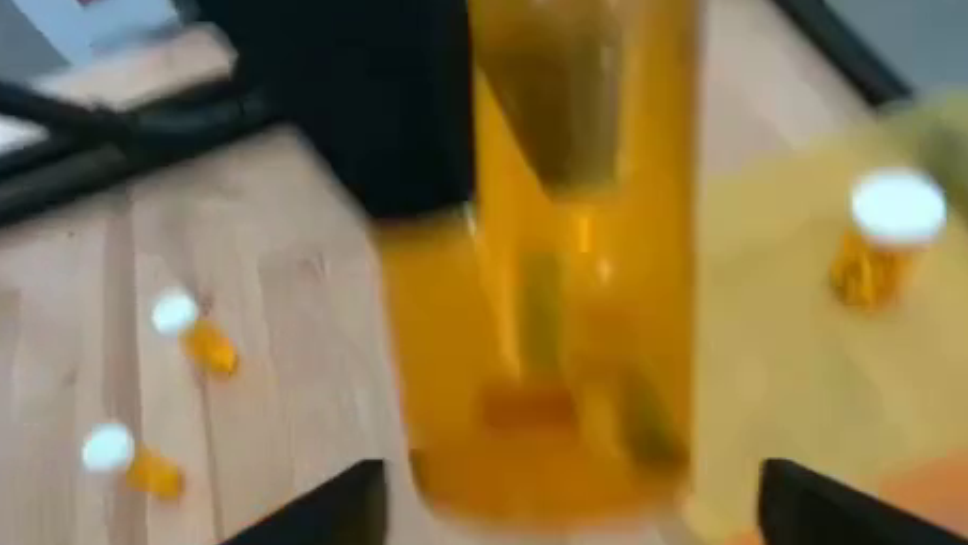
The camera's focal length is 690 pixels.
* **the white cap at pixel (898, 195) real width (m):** 0.045
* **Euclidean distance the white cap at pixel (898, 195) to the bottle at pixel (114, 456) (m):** 0.437
